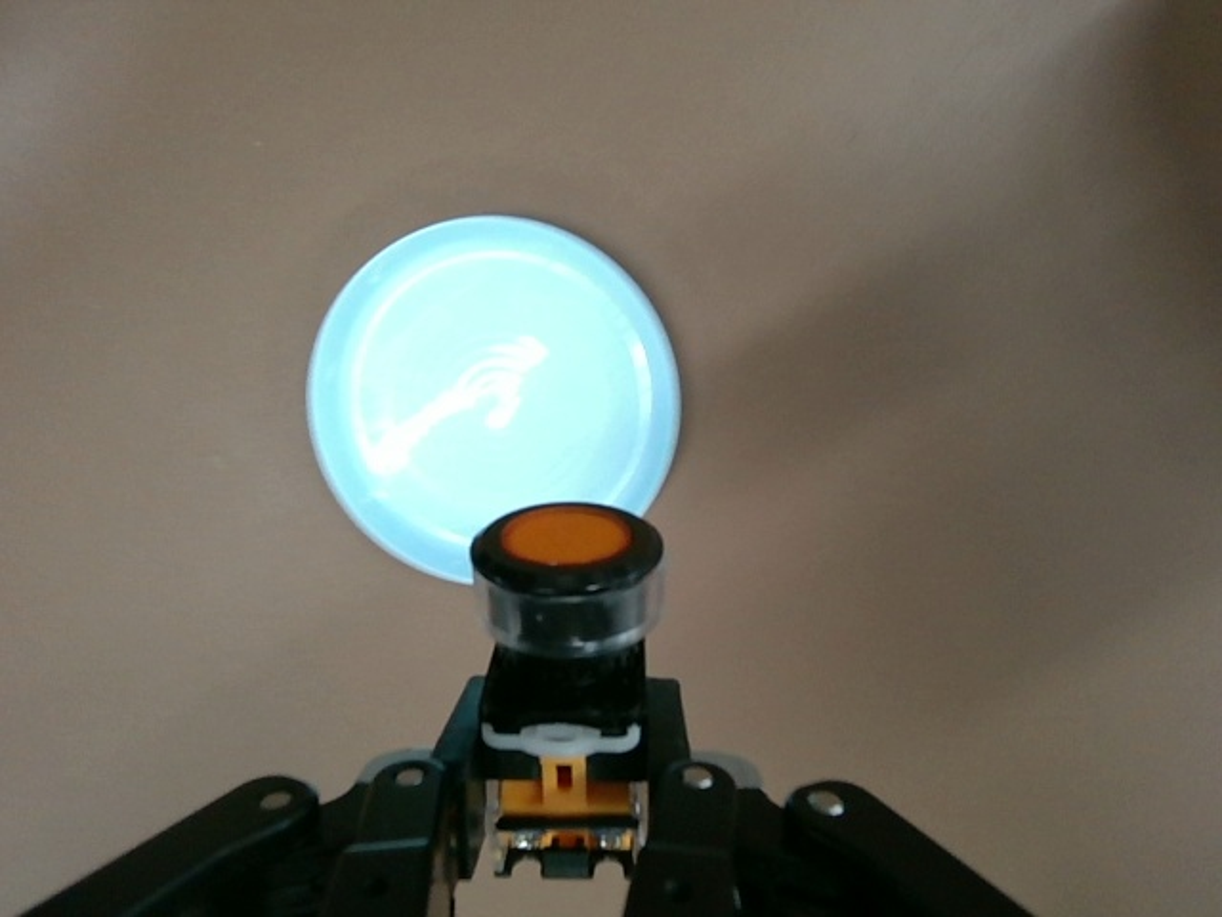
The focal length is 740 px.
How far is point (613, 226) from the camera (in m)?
0.369
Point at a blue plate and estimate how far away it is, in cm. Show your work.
Pixel: (493, 392)
Endpoints: (316, 455), (660, 322)
Apparent size = sqrt((660 - 316)**2 + (455 - 322)**2) = 369 px
True size ~ 18.5 cm
Distance from the camera = focal length * true size / apparent size = 740 * 18.5 / 369 = 37.1 cm
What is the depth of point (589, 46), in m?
0.353
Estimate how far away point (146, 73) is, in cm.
35.9
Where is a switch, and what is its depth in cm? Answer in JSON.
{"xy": [566, 642], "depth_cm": 11.9}
